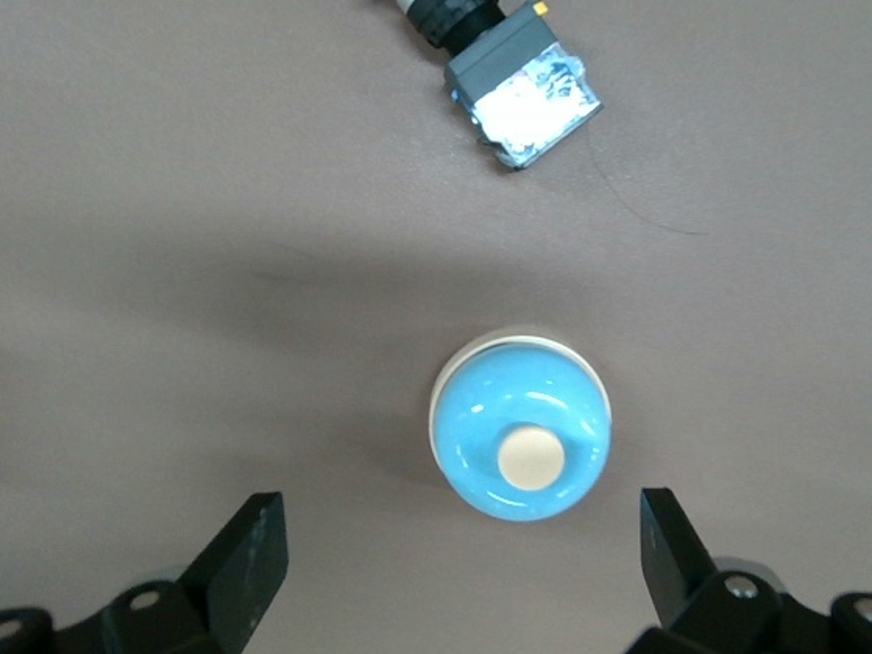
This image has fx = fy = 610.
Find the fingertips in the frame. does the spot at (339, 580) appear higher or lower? lower
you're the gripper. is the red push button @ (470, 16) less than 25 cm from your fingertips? yes
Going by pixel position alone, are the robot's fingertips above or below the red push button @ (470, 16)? below
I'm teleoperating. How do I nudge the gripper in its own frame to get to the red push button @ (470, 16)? 0.1 cm to the right / 13.7 cm up / 3.3 cm forward
